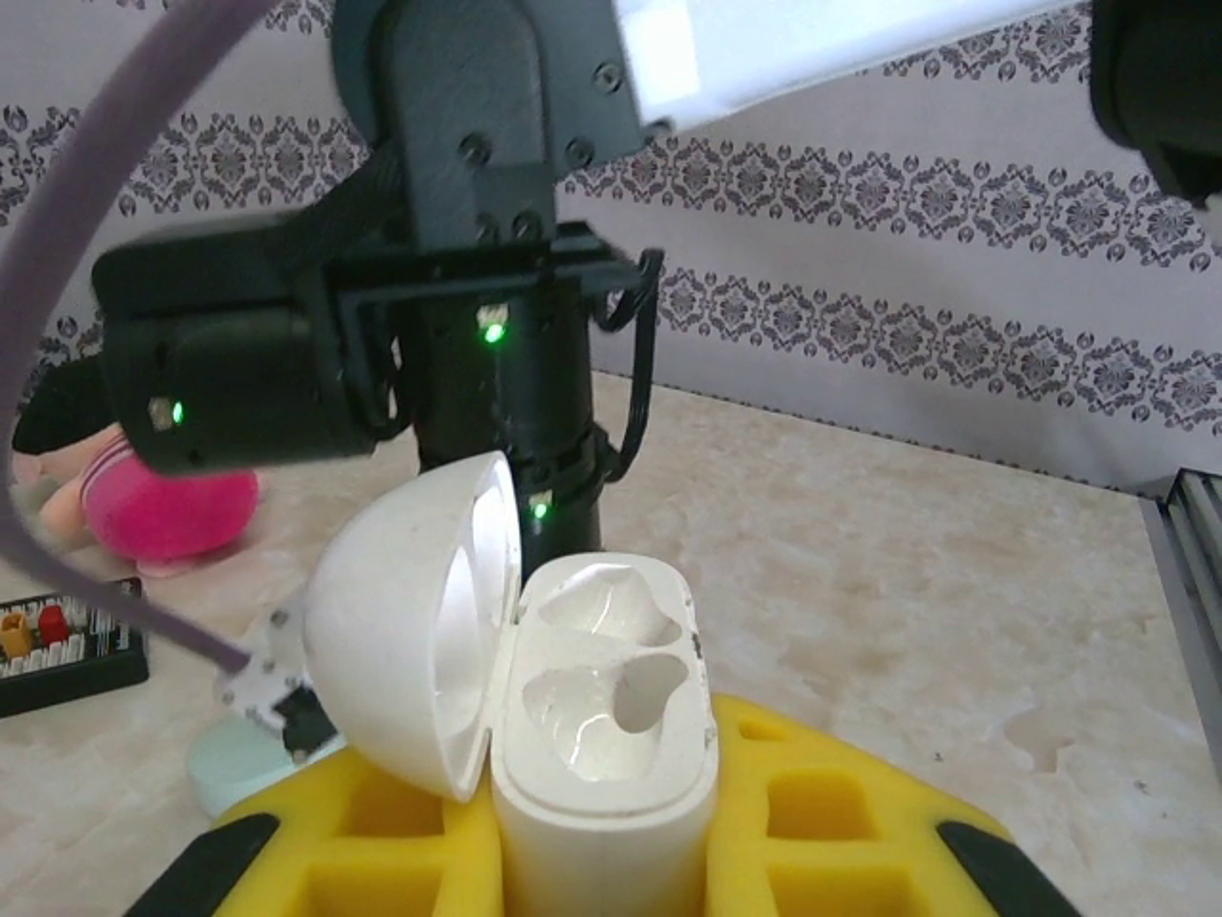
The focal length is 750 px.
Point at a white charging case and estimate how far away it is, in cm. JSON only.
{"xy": [434, 663], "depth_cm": 6.1}
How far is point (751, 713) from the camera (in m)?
0.08
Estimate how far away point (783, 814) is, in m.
0.07
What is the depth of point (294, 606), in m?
0.25
